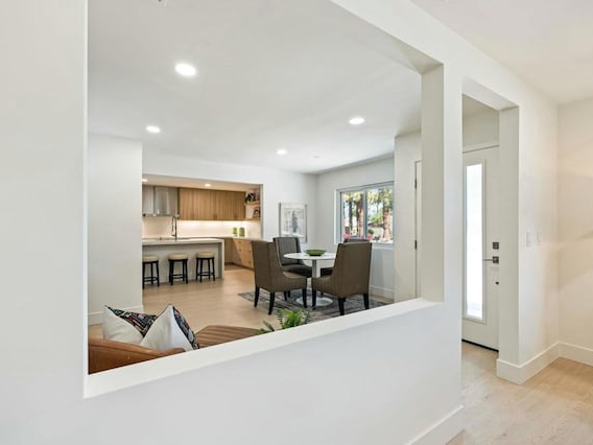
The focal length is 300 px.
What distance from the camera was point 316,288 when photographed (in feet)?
13.5

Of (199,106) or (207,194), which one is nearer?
(199,106)

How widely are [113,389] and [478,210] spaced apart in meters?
3.51

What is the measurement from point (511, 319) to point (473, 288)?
77 centimetres

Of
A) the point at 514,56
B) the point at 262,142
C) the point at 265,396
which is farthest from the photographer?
the point at 262,142

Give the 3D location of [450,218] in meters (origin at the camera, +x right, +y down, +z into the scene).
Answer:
(0.94, -0.02, 1.88)

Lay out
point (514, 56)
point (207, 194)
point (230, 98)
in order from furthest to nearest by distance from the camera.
point (207, 194) → point (230, 98) → point (514, 56)

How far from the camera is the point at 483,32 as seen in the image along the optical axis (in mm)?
1921

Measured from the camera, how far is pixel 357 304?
476 cm

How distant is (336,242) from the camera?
21.4 ft

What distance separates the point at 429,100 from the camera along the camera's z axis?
191 cm

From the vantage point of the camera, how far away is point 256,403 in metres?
1.07

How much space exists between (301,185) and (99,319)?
15.0 feet

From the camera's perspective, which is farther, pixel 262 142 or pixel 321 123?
pixel 262 142

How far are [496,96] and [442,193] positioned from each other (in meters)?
1.10

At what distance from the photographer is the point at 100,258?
3.92 meters

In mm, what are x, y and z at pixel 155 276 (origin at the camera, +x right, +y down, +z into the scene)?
(-2938, 1110, 6063)

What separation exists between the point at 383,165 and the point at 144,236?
5983 millimetres

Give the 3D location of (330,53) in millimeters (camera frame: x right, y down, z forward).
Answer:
(231, -1174, 2095)

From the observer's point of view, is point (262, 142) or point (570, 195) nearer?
point (570, 195)

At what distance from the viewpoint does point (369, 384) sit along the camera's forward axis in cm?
144

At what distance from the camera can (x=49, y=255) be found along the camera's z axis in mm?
734

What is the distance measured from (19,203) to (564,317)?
4.12 meters
